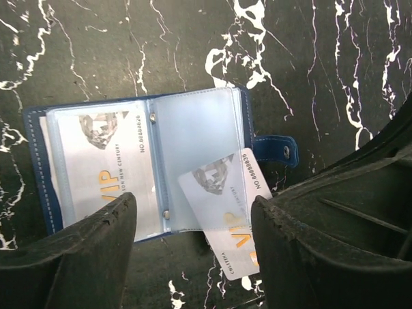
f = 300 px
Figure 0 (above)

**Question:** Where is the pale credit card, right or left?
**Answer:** left

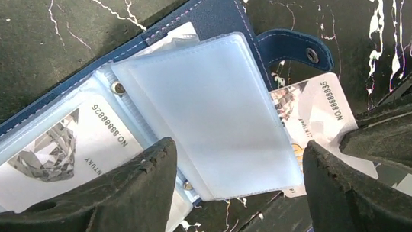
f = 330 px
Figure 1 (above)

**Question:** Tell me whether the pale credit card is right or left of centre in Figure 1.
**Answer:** left

